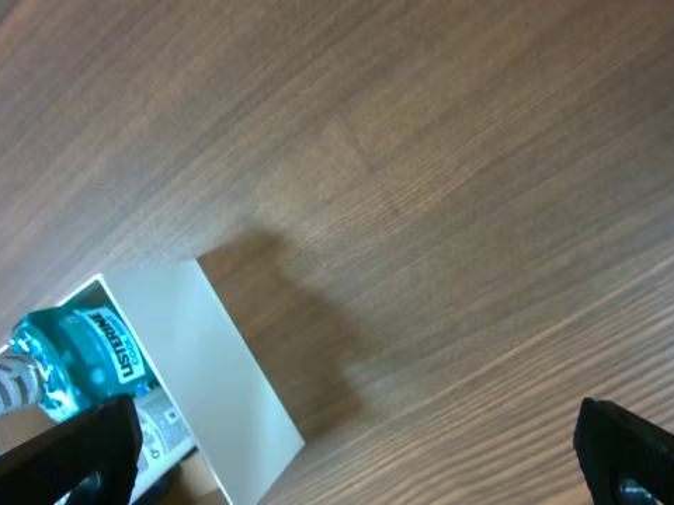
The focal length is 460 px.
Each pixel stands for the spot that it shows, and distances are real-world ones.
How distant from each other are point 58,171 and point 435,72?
357 mm

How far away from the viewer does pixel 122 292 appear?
12.06 inches

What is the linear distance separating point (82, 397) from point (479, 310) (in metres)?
0.26

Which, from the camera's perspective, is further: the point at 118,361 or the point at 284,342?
the point at 284,342

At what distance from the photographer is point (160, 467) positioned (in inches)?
11.66

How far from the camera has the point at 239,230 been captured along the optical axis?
38.5 centimetres

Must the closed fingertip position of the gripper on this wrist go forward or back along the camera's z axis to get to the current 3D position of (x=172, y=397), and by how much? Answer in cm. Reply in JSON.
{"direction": "forward", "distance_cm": 19.7}

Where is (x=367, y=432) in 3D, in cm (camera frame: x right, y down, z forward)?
(2.5, 14.4, 36.2)

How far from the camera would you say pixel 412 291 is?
341mm

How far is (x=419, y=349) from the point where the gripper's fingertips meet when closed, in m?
0.26

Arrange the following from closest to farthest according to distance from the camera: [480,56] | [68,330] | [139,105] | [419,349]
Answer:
1. [68,330]
2. [480,56]
3. [419,349]
4. [139,105]

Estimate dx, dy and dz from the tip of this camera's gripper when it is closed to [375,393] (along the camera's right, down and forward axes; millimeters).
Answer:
(24, 76, 263)

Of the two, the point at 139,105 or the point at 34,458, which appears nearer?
the point at 34,458

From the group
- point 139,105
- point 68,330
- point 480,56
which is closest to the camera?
point 68,330

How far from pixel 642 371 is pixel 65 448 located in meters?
0.34

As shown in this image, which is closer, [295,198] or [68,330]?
[68,330]

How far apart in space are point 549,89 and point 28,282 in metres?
0.50

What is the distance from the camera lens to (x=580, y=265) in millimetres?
302

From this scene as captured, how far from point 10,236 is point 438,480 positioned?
46.0 cm

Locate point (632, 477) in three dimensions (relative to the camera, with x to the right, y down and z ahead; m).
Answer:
(0.051, 0.039, 0.075)

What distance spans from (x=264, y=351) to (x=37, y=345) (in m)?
0.16

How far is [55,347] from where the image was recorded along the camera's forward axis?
281mm

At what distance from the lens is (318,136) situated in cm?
35.7

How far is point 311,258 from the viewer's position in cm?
36.6

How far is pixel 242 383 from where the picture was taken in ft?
1.17

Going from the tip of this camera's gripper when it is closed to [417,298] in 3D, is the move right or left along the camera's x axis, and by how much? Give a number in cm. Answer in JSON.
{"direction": "right", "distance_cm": 5.5}

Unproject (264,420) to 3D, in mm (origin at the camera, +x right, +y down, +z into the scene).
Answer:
(-55, 128, 354)
